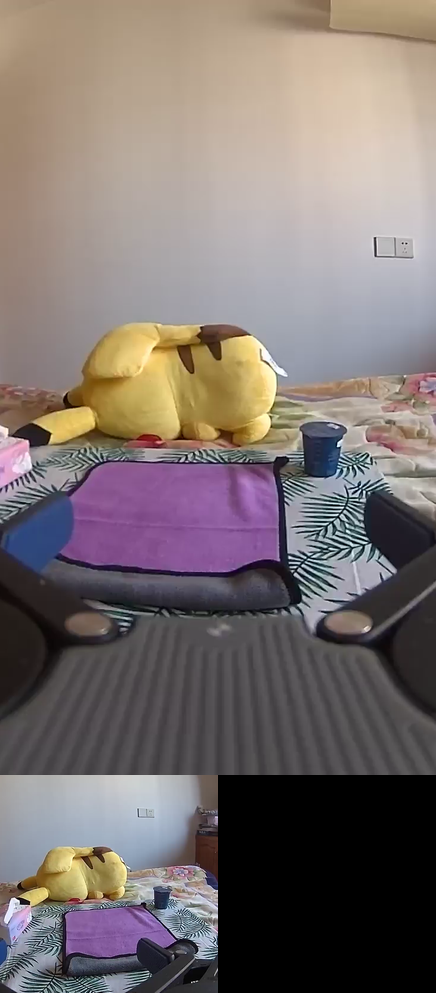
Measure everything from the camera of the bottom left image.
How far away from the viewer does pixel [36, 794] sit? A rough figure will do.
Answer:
Roughly 157 cm from the viewpoint.
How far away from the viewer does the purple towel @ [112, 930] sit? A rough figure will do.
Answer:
Roughly 53 cm from the viewpoint.
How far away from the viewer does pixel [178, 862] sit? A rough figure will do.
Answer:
Roughly 200 cm from the viewpoint.
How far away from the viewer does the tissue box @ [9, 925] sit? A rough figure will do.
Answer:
Roughly 43 cm from the viewpoint.
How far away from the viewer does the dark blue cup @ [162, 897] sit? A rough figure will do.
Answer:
Roughly 67 cm from the viewpoint.
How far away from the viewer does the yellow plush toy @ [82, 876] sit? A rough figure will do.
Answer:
Roughly 81 cm from the viewpoint.
